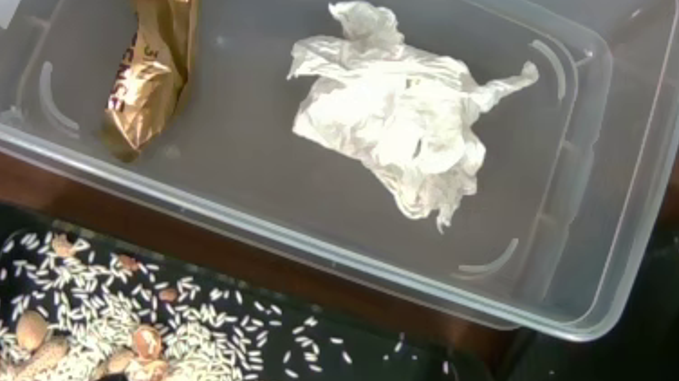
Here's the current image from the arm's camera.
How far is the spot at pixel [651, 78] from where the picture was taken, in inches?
Close to 10.6 inches.
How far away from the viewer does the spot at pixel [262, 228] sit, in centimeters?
Its depth is about 23.3 centimeters.
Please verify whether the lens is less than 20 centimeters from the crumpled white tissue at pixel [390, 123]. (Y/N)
N.
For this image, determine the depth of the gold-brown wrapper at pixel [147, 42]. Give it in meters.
0.311 meters, roughly.
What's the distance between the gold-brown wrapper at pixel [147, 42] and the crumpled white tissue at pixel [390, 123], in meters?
roughly 0.128 meters
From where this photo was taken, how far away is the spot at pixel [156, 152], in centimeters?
About 33.5 centimeters from the camera.
